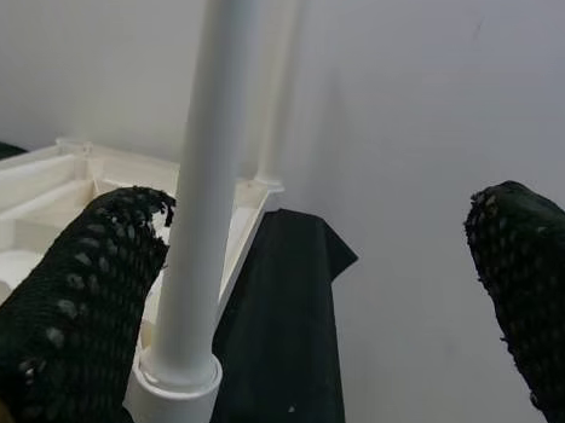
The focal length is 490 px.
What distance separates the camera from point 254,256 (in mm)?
579

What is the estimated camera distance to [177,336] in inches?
11.03

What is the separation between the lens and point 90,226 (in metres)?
0.077

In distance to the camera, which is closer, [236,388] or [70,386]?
[70,386]

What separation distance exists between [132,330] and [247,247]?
19.04 inches

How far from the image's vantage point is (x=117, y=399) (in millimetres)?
75

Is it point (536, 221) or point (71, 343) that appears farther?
point (536, 221)

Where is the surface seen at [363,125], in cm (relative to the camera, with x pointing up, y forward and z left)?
(13.4, 75.5, -12.5)

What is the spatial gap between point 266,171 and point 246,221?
139 mm

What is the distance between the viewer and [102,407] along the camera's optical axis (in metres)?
0.070

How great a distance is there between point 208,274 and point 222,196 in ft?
0.149

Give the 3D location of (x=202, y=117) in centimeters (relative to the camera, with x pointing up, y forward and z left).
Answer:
(4.7, 24.2, 4.0)

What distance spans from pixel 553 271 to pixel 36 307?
0.073m

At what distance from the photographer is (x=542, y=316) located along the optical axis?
3.07 inches

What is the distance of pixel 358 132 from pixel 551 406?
2.299 feet

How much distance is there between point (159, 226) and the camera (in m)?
0.094

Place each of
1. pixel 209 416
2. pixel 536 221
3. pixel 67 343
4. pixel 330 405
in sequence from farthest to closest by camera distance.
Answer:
pixel 330 405
pixel 209 416
pixel 536 221
pixel 67 343

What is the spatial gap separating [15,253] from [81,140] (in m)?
0.360

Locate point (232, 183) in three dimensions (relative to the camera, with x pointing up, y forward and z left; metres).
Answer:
(0.015, 0.261, 0.026)

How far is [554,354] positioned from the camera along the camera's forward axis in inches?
2.99

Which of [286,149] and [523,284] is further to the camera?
[286,149]

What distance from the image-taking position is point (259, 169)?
72.8 centimetres

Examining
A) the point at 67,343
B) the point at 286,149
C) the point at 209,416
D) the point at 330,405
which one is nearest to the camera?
the point at 67,343
